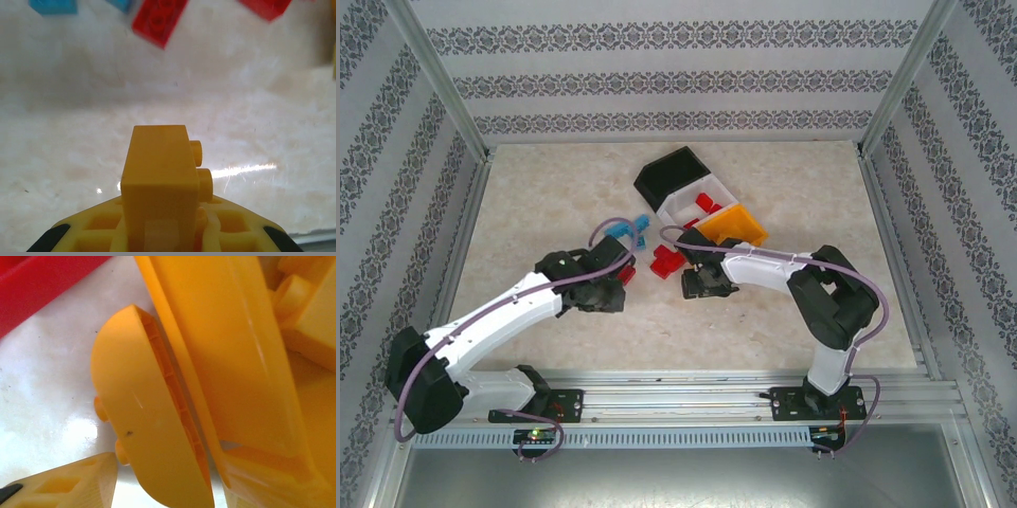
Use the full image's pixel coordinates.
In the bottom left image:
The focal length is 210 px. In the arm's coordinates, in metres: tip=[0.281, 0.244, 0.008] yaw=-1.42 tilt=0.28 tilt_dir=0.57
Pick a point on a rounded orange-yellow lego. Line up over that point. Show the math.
Rounded orange-yellow lego: pixel (142, 413)
Going straight down, the gripper lands at: (169, 461)
Gap right in the picture ≈ -0.004 m
Gap up in the picture ≈ 0.034 m
Picture right, in the arm's axes = (cos(yaw), sin(yaw)) = (cos(-1.42), sin(-1.42)) = (0.150, -0.989)
Picture up, in the arm's axes = (-sin(yaw), cos(yaw)) = (0.989, 0.150)
Move = gap right × picture right + gap up × picture up = -0.004 × (0.150, -0.989) + 0.034 × (0.989, 0.150) = (0.033, 0.009) m
New position = tip + move = (0.281, 0.244) + (0.033, 0.009) = (0.314, 0.253) m
Length of the move = √(0.033² + 0.009²) = 0.034 m
Already lined up (within 0.02 m)? 0.034 ≥ 0.02, so no
